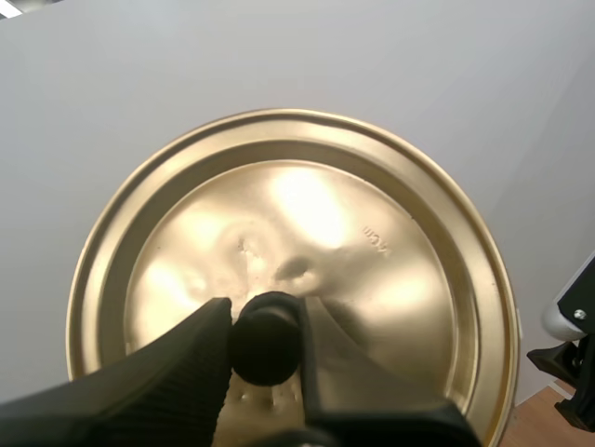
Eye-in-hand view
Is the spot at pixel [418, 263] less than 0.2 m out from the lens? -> yes
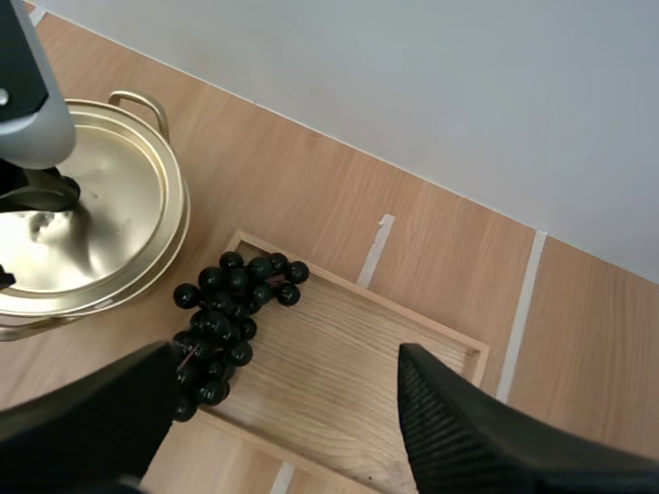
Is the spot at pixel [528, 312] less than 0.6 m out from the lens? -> yes
